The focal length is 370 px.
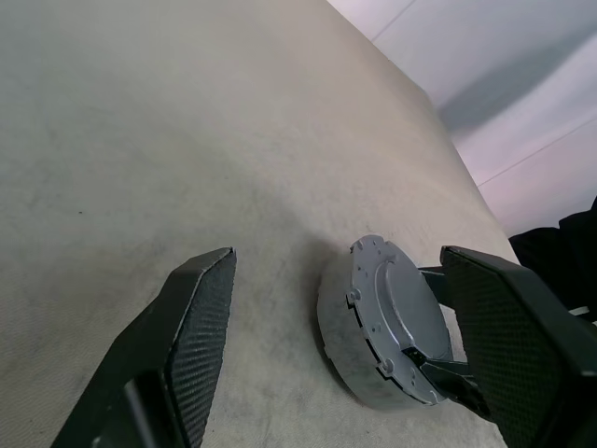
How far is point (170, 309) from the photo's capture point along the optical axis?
0.220ft

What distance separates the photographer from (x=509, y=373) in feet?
0.230

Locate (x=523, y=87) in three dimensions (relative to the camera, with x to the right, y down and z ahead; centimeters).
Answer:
(54.0, -33.5, 85.2)

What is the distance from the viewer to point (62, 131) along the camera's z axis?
0.143m

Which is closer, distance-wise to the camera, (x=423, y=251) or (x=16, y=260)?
(x=16, y=260)

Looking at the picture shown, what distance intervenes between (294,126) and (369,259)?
14.2cm

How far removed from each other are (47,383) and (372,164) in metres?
0.315

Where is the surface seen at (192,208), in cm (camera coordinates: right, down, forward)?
(-4.9, -0.8, 16.9)

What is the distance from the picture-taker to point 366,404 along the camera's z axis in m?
0.170

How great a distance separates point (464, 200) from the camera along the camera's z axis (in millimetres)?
551

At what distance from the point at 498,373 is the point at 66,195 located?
144 millimetres

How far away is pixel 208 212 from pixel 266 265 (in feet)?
0.125

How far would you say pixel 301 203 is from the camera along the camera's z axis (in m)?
0.233

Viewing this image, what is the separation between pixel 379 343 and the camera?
6.17 inches

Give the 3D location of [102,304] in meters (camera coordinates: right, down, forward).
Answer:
(-0.064, 0.026, 0.117)

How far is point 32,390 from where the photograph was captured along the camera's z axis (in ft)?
0.307

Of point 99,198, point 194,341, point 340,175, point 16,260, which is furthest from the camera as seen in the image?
point 340,175

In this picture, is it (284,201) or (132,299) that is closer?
(132,299)

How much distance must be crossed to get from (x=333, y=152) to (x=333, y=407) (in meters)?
0.206

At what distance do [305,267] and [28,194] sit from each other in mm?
128

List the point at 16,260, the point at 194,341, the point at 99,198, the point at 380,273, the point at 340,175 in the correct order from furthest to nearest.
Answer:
the point at 340,175 > the point at 380,273 > the point at 99,198 > the point at 16,260 > the point at 194,341

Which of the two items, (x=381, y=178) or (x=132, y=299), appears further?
(x=381, y=178)

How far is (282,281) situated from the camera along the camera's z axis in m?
0.181
